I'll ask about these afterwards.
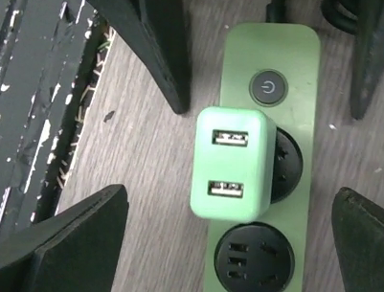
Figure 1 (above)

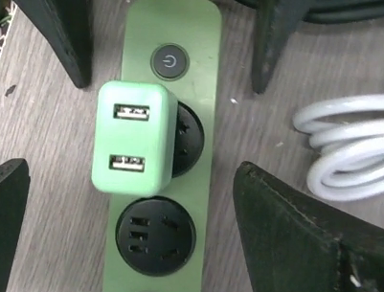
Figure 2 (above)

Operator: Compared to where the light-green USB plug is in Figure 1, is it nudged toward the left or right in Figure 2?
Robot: Left.
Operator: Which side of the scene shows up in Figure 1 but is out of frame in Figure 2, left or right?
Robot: Left.
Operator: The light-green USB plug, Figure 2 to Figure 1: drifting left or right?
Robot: Right.
